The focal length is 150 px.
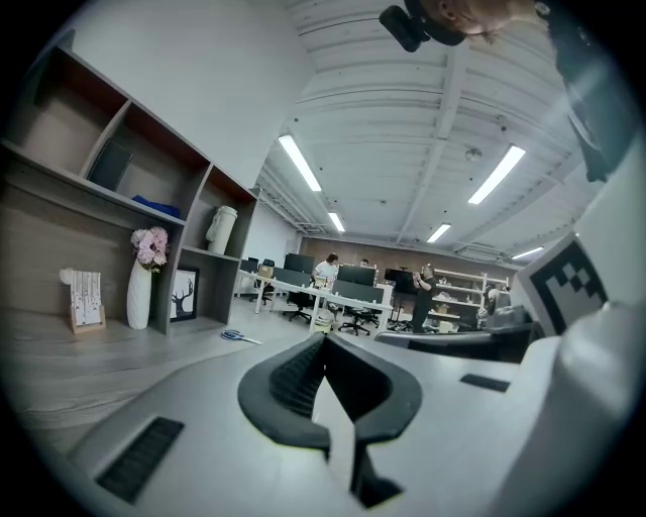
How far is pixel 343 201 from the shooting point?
11.453ft

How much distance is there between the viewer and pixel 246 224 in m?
0.592

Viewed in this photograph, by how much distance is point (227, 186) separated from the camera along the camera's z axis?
1.667ft

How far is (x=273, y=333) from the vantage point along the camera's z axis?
211.5 cm

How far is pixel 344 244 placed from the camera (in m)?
5.158

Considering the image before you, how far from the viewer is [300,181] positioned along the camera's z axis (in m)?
2.978

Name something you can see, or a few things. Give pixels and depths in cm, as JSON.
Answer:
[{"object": "scissors", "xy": [241, 336], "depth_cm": 47.9}]

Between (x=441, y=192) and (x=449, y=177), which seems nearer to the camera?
(x=449, y=177)

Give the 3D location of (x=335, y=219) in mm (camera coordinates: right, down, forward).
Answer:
(372, -1000, 3785)

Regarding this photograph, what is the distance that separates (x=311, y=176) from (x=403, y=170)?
1474 millimetres

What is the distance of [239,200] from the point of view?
61.7cm

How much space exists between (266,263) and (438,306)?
16.790ft

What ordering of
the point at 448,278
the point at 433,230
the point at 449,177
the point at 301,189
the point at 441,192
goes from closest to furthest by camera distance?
the point at 449,177 → the point at 441,192 → the point at 301,189 → the point at 433,230 → the point at 448,278

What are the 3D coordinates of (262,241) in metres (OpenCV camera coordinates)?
(-1.667, -0.493, 4.211)

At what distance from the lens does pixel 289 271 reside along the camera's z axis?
108.43 inches

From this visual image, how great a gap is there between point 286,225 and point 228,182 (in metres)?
4.680

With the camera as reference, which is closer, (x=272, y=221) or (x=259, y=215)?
(x=259, y=215)

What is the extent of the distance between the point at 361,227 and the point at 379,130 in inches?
129.32
